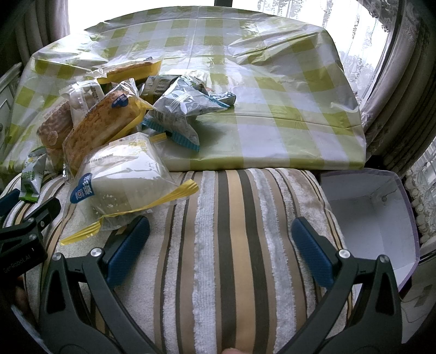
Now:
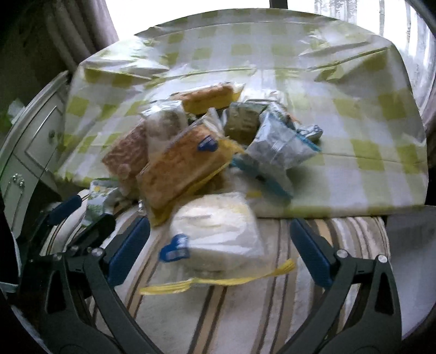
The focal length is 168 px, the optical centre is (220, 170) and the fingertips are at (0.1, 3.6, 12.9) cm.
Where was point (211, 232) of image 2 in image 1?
[112, 166]
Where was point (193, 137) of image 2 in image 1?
[109, 98]
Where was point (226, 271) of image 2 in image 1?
[129, 201]
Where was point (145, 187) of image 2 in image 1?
[68, 151]
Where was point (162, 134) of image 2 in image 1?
[83, 105]
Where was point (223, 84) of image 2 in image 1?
[146, 60]
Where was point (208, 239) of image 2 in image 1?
[108, 171]
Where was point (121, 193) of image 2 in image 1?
[51, 164]
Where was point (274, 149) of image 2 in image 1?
[177, 101]
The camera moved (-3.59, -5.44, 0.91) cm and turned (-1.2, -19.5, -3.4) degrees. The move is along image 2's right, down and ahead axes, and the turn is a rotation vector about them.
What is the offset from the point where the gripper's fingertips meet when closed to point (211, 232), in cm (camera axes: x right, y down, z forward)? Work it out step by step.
Same point in image 1: (112, 166)
Lens distortion: noticeable, but triangulation still works here
With the camera's turn undone = (112, 166) rotated by (1.2, 19.5, 3.4) degrees = (181, 159)
Shift in y = 159 − 232 = -73 px
Pixels from centre = 159 − 170 = -11 px
Depth = (focal length × move down − pixels from centre × move ahead) ÷ shift = (168 × (-5.44) − (-11) × 0.91) ÷ (-73) = (-913.92 − (-10.01)) ÷ (-73) = -903.91 ÷ (-73) = 12.4 cm
Right of the camera ≈ -0.7 cm
Down from the camera ≈ 4.9 cm
From the fingertips = (right, down, depth) − fingertips = (-0.7, 4.9, 12.4) − (0.1, 3.6, 12.9) = (-0.8, 1.3, -0.5) cm
Would the fingertips close on that exact spot? maybe
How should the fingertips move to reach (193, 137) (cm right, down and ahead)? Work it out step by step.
Same point in image 1: (109, 98)
Lens distortion: too large to triangulate
Depth ≈ 15.7 cm
Right of the camera = (x − centre x) × depth ÷ focal length = (193 − 220) × 15.7 ÷ 168 = -2.5 cm
Down from the camera = (y − centre y) × depth ÷ focal length = (137 − 170) × 15.7 ÷ 168 = -3.1 cm
From the fingertips = (right, down, depth) − fingertips = (-2.5, -3.1, 15.7) − (0.1, 3.6, 12.9) = (-2.6, -6.7, 2.8) cm
Would the fingertips close on that exact spot? no
